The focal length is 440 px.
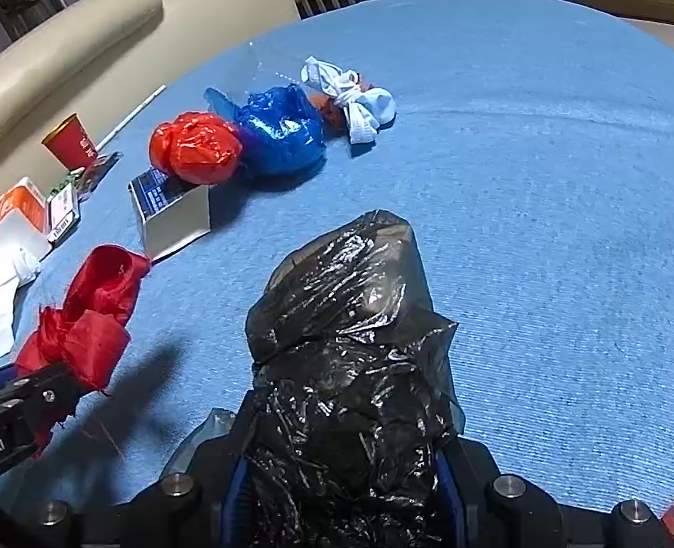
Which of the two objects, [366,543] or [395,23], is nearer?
[366,543]

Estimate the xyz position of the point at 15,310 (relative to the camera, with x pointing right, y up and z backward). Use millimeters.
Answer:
(-344, -36, -374)

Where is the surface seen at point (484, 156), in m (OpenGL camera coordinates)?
(0.097, 0.079, -0.271)

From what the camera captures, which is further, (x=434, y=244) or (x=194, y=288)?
(x=194, y=288)

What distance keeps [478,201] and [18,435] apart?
24.9 cm

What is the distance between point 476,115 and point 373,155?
0.087 meters

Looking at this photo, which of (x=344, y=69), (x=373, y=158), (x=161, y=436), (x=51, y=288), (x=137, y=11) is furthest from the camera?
(x=137, y=11)

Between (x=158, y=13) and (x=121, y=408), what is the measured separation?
795mm

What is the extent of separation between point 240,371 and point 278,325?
121 millimetres

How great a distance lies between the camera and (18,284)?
38.2 cm

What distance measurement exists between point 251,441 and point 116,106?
785 mm

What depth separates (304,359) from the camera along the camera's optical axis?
0.324ft

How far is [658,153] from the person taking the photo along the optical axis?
22.0 cm

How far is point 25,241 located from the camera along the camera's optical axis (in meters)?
0.400

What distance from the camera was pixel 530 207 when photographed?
22.8 cm

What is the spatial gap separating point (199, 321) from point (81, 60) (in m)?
0.626

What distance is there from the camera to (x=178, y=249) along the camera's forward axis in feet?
1.048

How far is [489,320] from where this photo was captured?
0.191 metres

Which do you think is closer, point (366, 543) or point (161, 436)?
point (366, 543)

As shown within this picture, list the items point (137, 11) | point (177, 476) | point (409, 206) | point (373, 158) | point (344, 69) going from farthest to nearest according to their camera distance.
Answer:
point (137, 11) → point (344, 69) → point (373, 158) → point (409, 206) → point (177, 476)

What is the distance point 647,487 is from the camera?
116mm

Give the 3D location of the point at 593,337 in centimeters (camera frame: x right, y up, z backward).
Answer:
(11.1, -2.7, -16.5)

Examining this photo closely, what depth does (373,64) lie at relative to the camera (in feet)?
1.441
